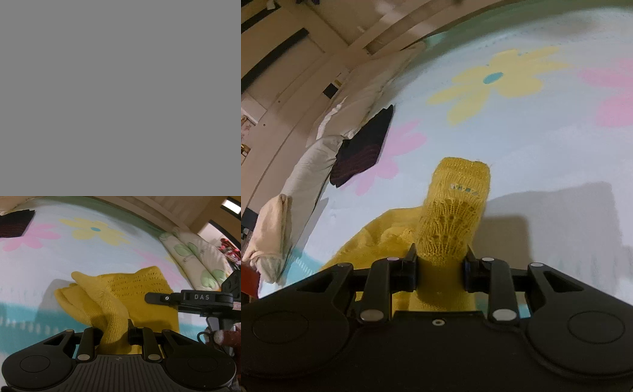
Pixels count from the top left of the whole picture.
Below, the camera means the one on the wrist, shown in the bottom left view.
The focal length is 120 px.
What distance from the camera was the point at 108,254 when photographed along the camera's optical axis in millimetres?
409

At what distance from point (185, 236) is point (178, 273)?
324mm

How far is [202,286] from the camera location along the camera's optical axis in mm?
550

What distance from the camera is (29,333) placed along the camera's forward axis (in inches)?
6.02

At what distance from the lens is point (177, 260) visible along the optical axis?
2.317 feet

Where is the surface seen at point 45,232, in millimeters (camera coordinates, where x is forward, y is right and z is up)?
(325, -271, 224)

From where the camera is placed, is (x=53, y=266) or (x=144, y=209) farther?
(x=144, y=209)

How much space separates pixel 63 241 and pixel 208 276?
0.718 metres

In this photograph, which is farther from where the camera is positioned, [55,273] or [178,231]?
[178,231]

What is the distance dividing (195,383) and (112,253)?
0.440m

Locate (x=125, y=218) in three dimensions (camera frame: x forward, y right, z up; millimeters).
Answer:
(805, 41, 597)

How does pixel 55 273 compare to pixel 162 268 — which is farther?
pixel 162 268

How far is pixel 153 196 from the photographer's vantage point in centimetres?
80.1

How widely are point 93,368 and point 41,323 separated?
178mm

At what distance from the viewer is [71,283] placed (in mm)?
262

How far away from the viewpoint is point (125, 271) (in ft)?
1.274

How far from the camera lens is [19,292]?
180mm

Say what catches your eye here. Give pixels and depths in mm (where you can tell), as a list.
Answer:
- leaf-print pillow (200,258): 589 mm
- flowered bedsheet (88,251): 365 mm
- yellow knit garment (136,290)
